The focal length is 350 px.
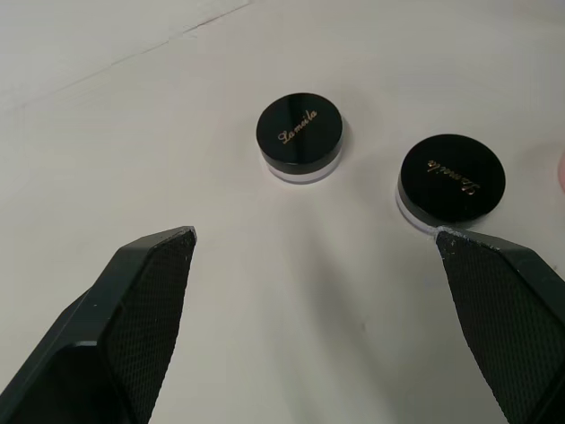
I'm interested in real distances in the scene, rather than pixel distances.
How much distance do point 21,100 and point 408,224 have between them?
0.344 meters

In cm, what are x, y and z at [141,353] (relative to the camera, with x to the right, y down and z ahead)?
(-2.7, 2.7, 6.6)

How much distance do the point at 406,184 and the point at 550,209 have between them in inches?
3.02

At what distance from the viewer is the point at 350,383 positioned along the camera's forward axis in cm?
16.7

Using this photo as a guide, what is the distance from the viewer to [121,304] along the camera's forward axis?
60mm

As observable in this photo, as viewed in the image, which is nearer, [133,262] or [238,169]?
[133,262]

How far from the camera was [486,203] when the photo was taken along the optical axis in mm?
170

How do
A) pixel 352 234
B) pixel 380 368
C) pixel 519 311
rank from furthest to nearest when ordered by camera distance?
pixel 352 234 > pixel 380 368 > pixel 519 311

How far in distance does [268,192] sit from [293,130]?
0.132 feet

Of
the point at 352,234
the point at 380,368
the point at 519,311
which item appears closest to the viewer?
the point at 519,311

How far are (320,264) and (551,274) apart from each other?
0.132 m

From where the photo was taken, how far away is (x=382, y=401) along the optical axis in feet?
0.521

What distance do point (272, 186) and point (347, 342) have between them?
10.0 centimetres

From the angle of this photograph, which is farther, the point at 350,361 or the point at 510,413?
the point at 350,361

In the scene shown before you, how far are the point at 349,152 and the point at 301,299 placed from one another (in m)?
0.094

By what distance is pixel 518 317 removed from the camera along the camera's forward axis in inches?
2.62

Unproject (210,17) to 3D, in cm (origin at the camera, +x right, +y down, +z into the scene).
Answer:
(-6.2, -16.7, 29.9)

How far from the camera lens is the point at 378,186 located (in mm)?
206

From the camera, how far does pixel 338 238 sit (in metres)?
0.198

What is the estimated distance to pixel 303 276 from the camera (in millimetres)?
193

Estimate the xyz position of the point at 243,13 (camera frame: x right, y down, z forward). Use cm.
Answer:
(-3.3, -16.6, 29.2)

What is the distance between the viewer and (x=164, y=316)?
7.7 centimetres

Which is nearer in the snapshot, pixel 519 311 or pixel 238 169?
pixel 519 311
